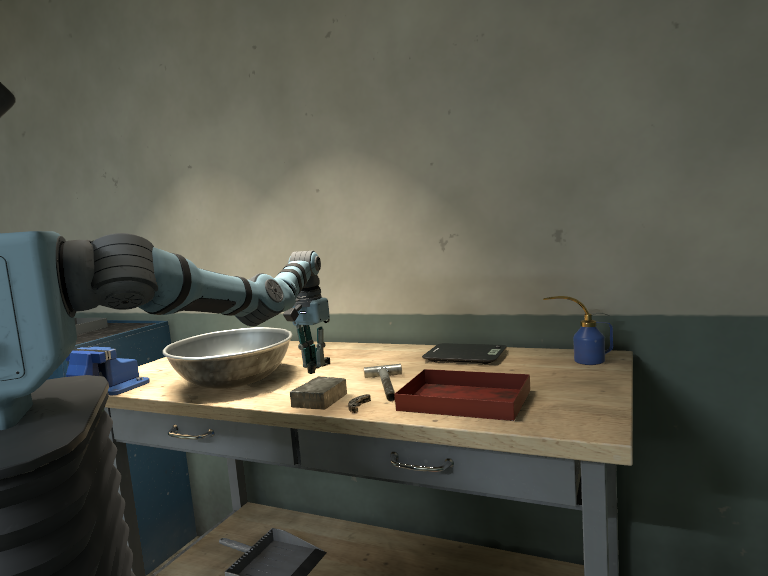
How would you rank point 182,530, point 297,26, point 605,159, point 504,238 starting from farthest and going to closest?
point 182,530, point 297,26, point 504,238, point 605,159

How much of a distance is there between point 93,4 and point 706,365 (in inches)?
99.98

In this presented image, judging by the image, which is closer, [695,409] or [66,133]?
[695,409]

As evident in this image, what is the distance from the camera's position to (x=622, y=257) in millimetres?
1499

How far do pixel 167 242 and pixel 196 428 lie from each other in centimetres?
100.5

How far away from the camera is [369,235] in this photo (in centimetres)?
181.2

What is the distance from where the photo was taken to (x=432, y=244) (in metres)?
1.724

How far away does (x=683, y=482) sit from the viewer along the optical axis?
1.522 m

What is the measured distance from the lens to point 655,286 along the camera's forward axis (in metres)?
1.475

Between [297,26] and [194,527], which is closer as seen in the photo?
[297,26]

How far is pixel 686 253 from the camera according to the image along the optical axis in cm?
143.3

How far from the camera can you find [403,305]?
1799 mm

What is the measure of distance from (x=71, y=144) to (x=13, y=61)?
49.9cm

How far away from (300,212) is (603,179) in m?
0.995

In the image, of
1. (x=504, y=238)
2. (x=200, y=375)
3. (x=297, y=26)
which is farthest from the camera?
(x=297, y=26)

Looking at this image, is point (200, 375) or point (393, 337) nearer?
point (200, 375)

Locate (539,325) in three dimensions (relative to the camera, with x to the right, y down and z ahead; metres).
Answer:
(0.467, 0.113, 1.622)

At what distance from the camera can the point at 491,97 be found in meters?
1.580

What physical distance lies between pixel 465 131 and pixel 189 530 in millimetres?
2004

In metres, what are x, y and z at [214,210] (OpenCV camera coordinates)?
(-0.649, -0.297, 2.069)

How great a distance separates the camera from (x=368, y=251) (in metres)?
1.822

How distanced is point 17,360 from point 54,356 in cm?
4.0

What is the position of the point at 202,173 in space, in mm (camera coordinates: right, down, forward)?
(-694, -438, 2066)
